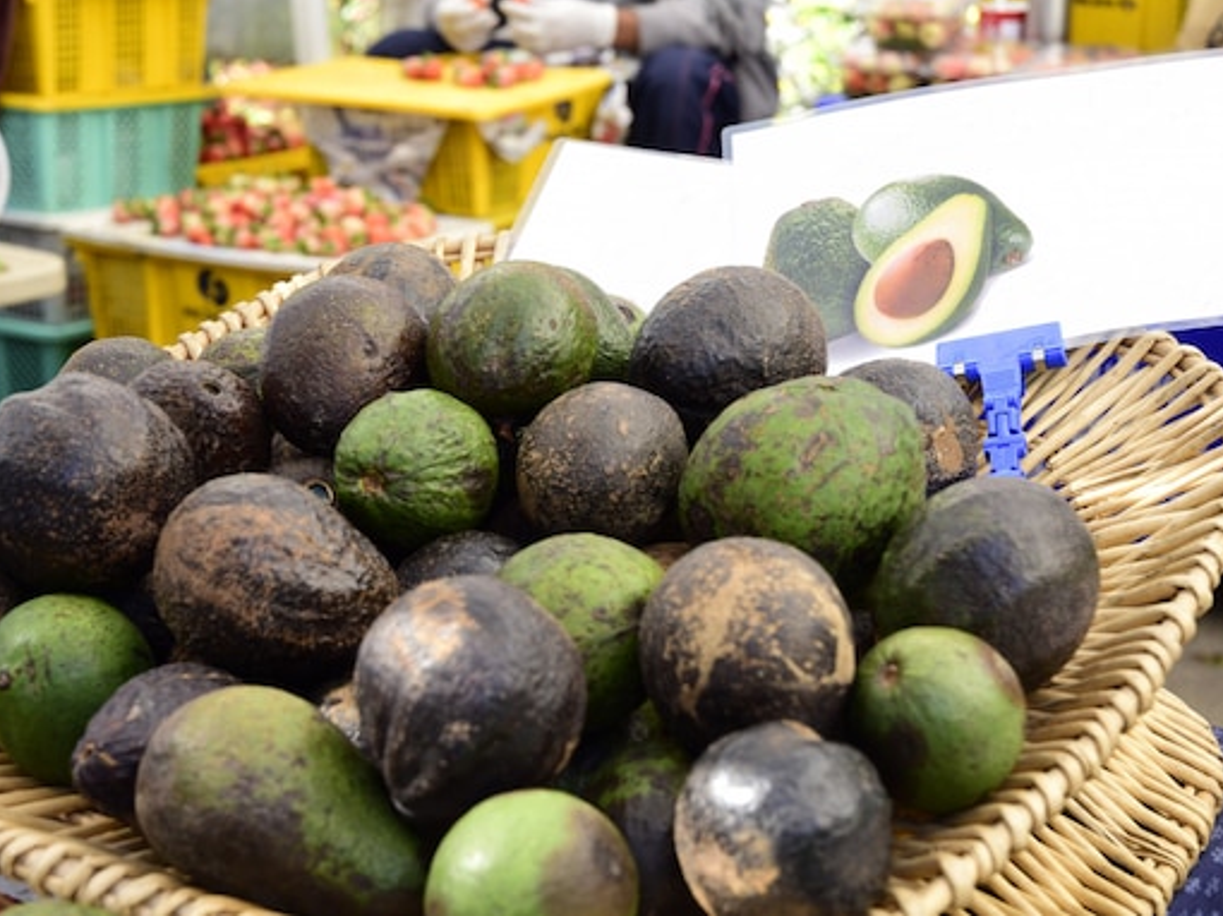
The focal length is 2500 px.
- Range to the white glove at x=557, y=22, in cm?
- Around 401.6 cm.
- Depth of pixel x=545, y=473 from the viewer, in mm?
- Roughly 1899 mm.
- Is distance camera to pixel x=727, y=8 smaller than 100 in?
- no
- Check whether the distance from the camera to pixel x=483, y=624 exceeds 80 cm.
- yes
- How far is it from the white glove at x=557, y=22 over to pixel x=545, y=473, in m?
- 2.222 m or so.
